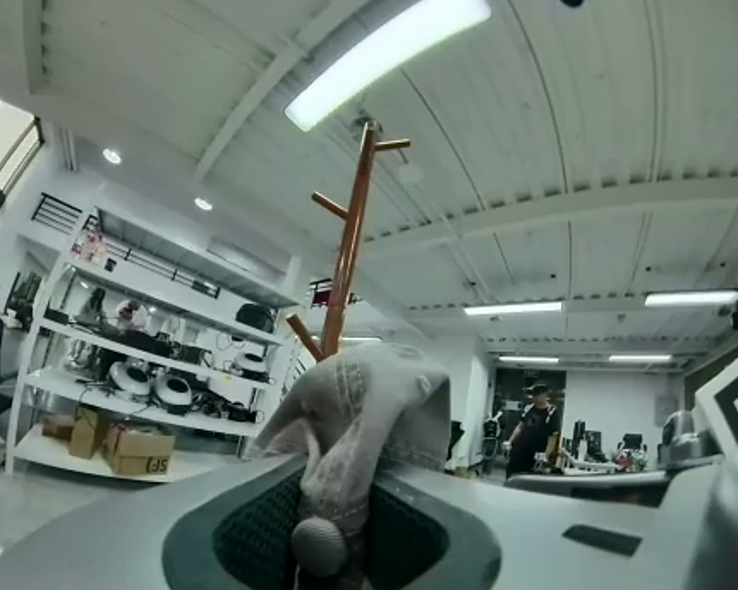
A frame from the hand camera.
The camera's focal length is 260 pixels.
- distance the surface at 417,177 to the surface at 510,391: 5.7 meters
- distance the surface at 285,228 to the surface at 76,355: 5.3 meters
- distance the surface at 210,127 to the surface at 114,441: 2.5 meters
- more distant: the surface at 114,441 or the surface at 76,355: the surface at 76,355
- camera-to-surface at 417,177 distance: 1.8 meters
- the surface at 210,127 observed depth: 1.8 meters
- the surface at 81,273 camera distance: 1.1 meters
